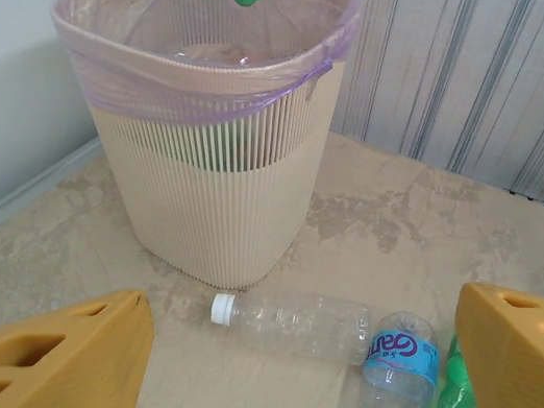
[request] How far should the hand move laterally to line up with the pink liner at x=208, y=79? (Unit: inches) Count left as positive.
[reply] +2.5
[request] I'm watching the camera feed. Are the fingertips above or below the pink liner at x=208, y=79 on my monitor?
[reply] below
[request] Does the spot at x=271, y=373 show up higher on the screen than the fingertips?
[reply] no
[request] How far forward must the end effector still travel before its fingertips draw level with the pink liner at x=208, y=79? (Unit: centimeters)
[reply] 20.7
